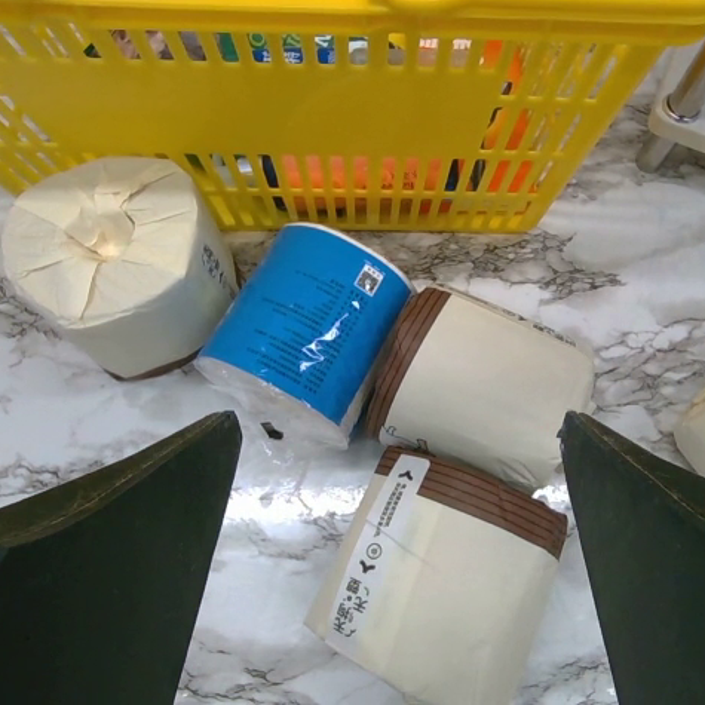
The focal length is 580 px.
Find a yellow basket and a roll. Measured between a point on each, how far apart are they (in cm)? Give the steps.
Yellow basket: at (345, 110), depth ~ 31.7 cm
Roll: at (434, 594), depth ~ 28.2 cm
Offset in the image plane ~ 25.5 cm
Depth offset = 31.7 - 28.2 = 3.5 cm
Total distance = sqrt(offset in the image plane**2 + depth offset**2) = sqrt(25.5**2 + 3.5**2) = 25.7 cm
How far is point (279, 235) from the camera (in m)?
0.361
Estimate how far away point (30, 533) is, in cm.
7.6
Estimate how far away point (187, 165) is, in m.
0.368
